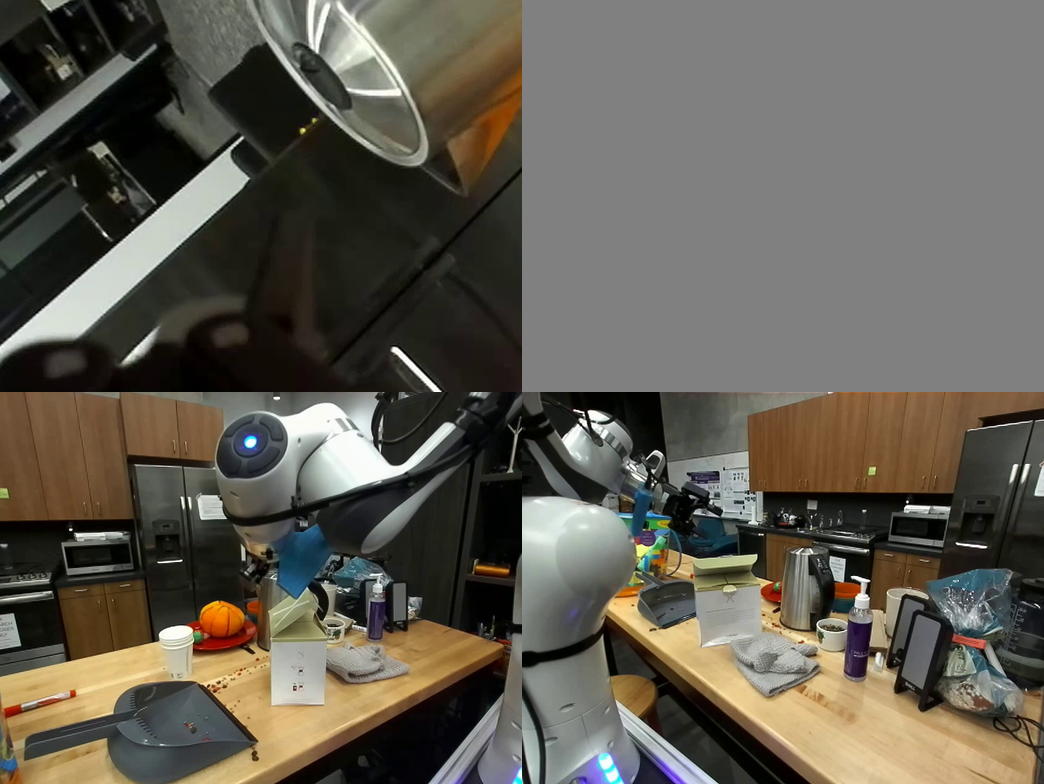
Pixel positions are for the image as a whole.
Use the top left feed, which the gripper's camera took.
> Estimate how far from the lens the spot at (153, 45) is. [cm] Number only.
592.5
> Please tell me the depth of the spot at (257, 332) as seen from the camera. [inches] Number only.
4.6
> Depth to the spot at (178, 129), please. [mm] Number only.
6080
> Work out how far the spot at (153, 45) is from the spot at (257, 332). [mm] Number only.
5933
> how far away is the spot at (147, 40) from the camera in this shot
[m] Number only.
5.882
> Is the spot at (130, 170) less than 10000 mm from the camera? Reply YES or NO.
YES.
